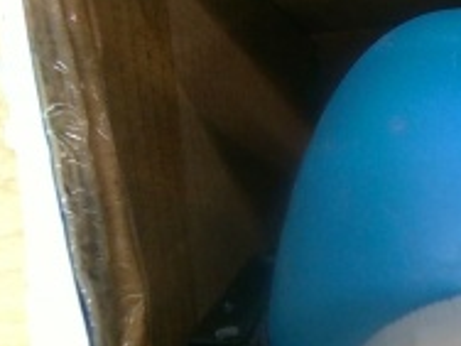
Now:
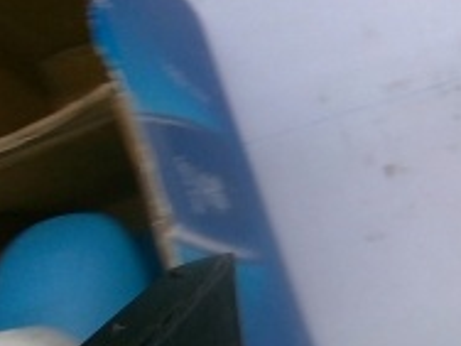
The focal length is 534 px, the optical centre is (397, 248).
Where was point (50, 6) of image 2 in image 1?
out of view
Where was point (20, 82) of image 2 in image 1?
out of view
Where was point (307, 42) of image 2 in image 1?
out of view
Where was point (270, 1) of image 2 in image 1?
out of view
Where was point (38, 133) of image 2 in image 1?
out of view
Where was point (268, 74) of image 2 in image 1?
out of view
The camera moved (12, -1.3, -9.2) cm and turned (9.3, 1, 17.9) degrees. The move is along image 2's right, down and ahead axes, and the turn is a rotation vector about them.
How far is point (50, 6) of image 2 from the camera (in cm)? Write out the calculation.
Match in image 1: out of view, so can't triangulate
Estimated depth ≈ 26.1 cm
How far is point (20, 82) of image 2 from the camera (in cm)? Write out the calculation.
Match in image 1: out of view, so can't triangulate
Estimated depth ≈ 28.2 cm
